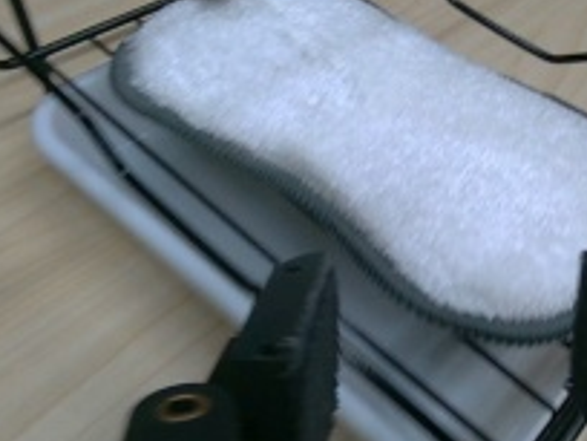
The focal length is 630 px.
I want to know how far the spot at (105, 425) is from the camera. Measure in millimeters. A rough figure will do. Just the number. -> 174
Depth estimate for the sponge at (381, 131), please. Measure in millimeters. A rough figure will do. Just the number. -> 171
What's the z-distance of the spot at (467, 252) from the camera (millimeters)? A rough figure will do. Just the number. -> 150
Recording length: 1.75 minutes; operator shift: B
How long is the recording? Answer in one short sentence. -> The recording is 1.75 minutes long.
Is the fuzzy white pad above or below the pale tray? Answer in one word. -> Above
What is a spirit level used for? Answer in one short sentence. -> It is used to check whether a surface is level or upright.
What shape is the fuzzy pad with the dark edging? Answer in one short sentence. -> It is long, with rounded corners and a side that curves inward.
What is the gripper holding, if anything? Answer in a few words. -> Nothing, its jaws are open
